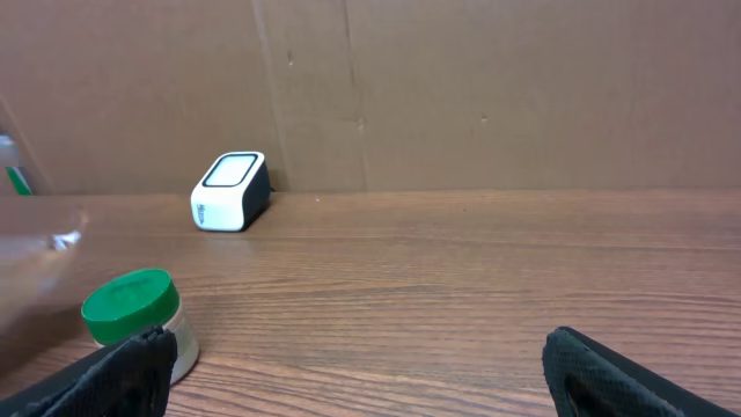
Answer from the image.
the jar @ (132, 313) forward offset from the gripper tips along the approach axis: 0.150 m
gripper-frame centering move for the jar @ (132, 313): left 0.179 m and down 0.119 m
